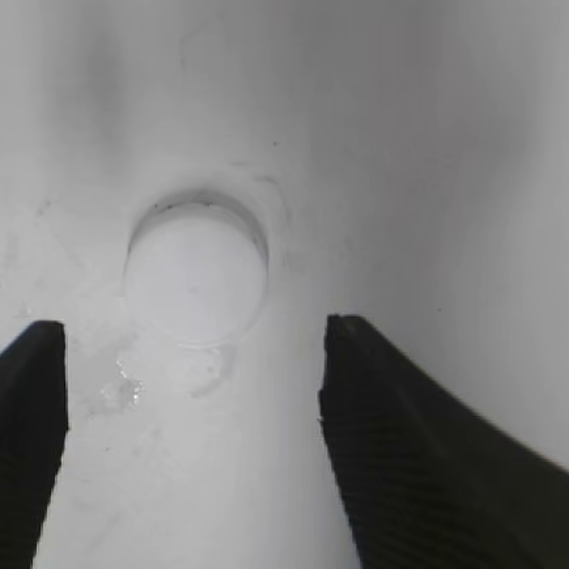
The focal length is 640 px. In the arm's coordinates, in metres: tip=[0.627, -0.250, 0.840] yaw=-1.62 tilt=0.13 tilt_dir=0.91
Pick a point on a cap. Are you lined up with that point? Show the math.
Cap: at (196, 270)
Where the gripper would land: (213, 267)
Offset right in the image: about -0.004 m
Offset up in the image: about -0.001 m
Image right, in the arm's axes = (cos(yaw), sin(yaw)) = (cos(-1.62), sin(-1.62)) = (-0.049, -0.999)
Image up, in the arm's axes = (-sin(yaw), cos(yaw)) = (0.999, -0.049)
Move = offset right * image right + offset up * image up = -0.004 * (-0.049, -0.999) + (-0.001) * (0.999, -0.049) = (-0.001, 0.004) m
New position = tip + move = (0.627, -0.250) + (-0.001, 0.004) = (0.626, -0.246) m
Length of the move = sqrt((-0.001)^2 + 0.004^2) = 0.004 m
Lined up (within 0.02 m)? 0.004 < 0.02, so yes
